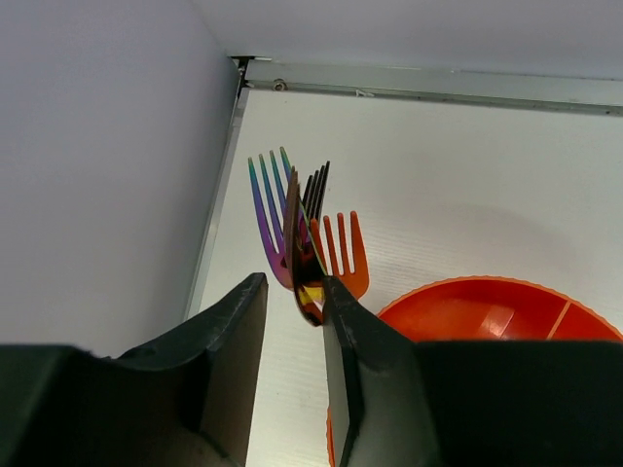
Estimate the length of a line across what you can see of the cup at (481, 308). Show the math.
Real size ≈ 9.2 cm
Edges: (383, 308), (591, 309)
Apparent size = √((591 - 383)² + (309 - 308)²) = 208 px
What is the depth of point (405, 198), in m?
0.290
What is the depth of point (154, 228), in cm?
29.9
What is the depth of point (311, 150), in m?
0.313
